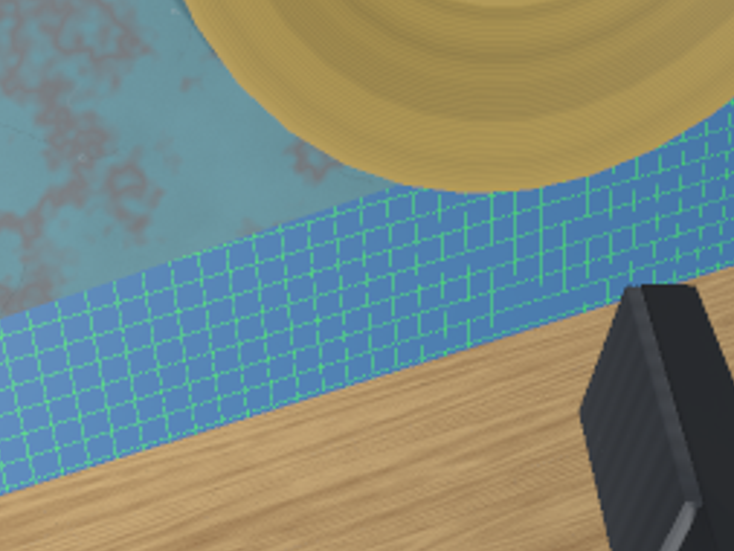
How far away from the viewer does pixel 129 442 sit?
17.94 inches

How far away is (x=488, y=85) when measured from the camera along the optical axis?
0.439 meters

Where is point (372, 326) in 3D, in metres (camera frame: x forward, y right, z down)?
(0.478, 0.002, 0.017)

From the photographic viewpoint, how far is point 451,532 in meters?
1.604

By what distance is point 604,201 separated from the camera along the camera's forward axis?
0.497 m

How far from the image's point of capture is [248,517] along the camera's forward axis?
1.464 meters

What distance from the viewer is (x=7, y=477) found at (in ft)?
1.447

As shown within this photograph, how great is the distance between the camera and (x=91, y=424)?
44.6 cm

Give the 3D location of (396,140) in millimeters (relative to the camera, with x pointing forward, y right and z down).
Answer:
(425, 8, -41)

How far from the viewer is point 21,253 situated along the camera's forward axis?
0.407 m

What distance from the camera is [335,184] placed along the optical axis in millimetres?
445
